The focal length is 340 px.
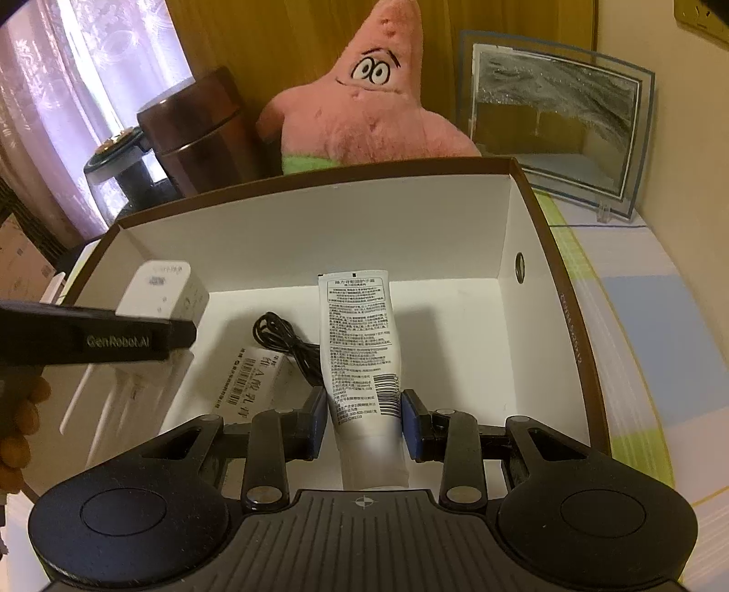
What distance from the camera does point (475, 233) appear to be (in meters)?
0.239

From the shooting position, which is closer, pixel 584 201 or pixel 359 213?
pixel 359 213

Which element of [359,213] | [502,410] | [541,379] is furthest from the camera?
[359,213]

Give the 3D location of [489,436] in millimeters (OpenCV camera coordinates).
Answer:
(34, 32, 85)

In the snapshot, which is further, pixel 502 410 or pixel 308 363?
pixel 308 363

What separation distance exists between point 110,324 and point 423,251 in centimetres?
21.9

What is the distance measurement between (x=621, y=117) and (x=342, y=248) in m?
0.319

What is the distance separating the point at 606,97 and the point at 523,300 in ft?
0.840

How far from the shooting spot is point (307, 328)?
28.1 cm

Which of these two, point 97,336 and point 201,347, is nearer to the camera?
point 97,336

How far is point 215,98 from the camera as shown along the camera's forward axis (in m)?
0.252

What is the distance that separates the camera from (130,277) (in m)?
0.275

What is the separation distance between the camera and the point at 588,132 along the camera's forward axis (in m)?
0.261

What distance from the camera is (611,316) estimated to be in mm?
237

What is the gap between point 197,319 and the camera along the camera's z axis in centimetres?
22.4

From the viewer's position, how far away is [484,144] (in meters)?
0.335

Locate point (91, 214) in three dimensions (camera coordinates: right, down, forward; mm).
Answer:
(-1417, -530, 1289)

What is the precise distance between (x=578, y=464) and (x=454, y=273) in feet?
0.756

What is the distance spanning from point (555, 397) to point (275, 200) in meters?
0.215

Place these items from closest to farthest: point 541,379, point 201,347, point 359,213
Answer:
point 541,379 → point 359,213 → point 201,347

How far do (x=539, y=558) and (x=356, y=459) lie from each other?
92 millimetres

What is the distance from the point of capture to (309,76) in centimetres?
31.3

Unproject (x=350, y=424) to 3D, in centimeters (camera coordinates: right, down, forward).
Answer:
(-0.6, 4.2, 13.0)
